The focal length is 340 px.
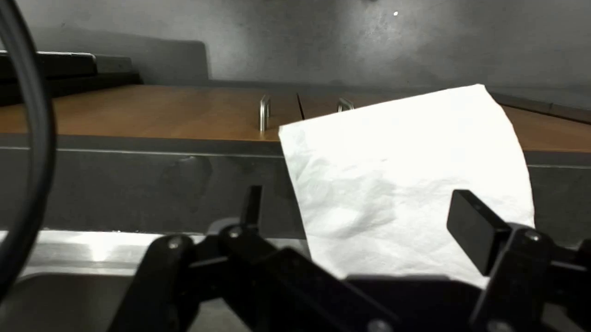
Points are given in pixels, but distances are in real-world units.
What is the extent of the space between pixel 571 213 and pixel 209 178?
245 mm

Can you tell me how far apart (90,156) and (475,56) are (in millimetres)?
1100

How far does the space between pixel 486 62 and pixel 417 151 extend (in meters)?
0.998

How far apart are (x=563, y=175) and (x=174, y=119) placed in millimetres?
423

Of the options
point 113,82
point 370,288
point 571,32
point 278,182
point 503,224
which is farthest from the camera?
point 571,32

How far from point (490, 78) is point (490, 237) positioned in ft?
3.598

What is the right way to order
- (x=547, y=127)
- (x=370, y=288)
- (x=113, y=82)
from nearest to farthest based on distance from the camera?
1. (x=370, y=288)
2. (x=547, y=127)
3. (x=113, y=82)

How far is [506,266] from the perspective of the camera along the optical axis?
0.302ft

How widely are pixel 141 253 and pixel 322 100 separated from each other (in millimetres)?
568

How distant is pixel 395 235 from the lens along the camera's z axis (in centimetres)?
22.7

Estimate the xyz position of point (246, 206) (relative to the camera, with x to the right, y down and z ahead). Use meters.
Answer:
(-0.020, 0.016, 0.135)

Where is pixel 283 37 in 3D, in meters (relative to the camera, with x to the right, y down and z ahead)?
(-0.038, -0.377, 0.986)

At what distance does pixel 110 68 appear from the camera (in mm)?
842

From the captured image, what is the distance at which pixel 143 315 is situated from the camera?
0.260 feet

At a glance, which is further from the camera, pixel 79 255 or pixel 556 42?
pixel 556 42

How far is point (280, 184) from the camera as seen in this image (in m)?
0.216

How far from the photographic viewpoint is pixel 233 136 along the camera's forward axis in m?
0.379

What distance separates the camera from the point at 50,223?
224 millimetres

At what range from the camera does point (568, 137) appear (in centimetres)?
45.4

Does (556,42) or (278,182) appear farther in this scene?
(556,42)

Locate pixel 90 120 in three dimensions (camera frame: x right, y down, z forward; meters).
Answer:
(-0.266, -0.059, 0.438)

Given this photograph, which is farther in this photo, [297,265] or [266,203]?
[266,203]

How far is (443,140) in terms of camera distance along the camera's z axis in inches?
8.75
